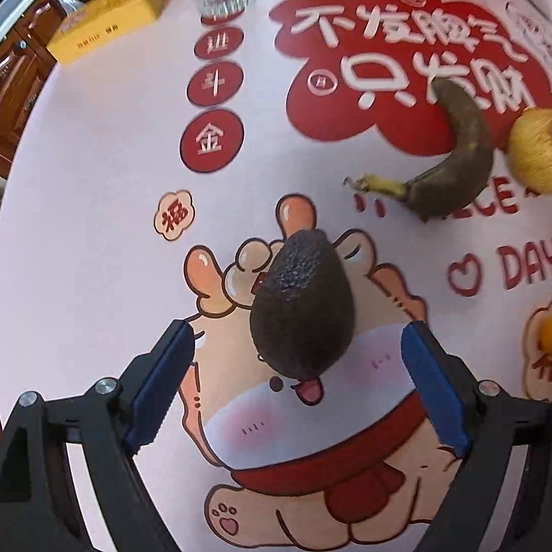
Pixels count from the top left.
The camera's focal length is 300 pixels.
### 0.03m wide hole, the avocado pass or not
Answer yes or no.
No

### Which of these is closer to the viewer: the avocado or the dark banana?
The avocado

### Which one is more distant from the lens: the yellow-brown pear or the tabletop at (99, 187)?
The tabletop

